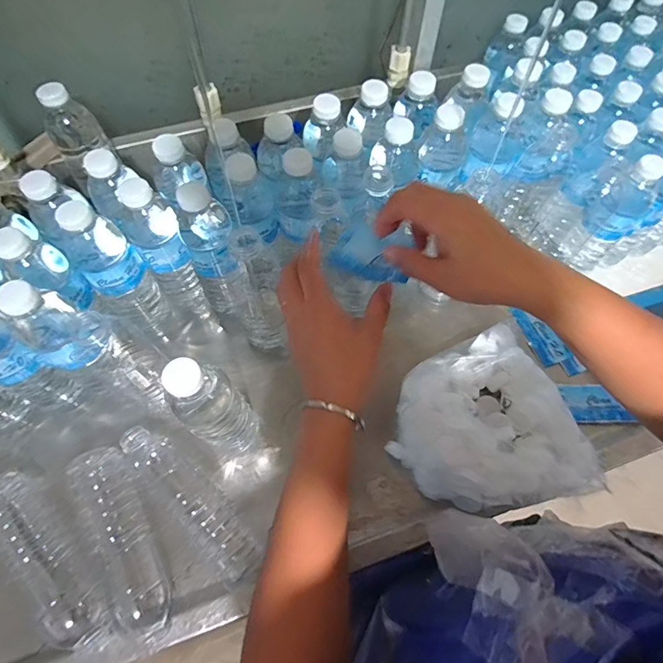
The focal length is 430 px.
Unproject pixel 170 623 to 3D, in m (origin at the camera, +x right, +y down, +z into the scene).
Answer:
(-0.163, 0.296, 0.432)

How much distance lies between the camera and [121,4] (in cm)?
58.1

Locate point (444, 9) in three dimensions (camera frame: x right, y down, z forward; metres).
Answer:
(0.166, -0.473, 0.627)

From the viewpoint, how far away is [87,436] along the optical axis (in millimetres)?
528

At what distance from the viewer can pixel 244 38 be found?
2.033 feet

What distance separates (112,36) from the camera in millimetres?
594

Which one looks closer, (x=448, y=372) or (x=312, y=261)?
(x=312, y=261)

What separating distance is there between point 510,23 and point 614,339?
57.0cm

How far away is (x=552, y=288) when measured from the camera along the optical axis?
0.298m

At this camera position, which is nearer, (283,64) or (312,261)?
(312,261)

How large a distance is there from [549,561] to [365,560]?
9.26 inches

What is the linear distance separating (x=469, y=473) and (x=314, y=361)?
0.743 ft

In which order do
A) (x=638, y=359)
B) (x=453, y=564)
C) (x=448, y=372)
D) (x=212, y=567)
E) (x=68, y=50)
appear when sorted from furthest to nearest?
(x=68, y=50) → (x=448, y=372) → (x=212, y=567) → (x=638, y=359) → (x=453, y=564)

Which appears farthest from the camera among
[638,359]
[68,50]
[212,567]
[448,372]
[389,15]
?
[389,15]

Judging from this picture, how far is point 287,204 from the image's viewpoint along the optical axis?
1.670 feet

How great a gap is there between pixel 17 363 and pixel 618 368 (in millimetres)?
535

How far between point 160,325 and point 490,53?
2.236 ft

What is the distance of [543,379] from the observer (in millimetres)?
519

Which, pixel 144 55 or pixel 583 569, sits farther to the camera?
pixel 144 55

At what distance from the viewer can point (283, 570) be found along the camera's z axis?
12.24 inches

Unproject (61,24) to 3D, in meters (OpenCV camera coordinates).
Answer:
(-0.363, -0.412, 0.573)

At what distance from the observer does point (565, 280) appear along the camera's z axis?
0.302 metres

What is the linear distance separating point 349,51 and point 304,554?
2.345ft
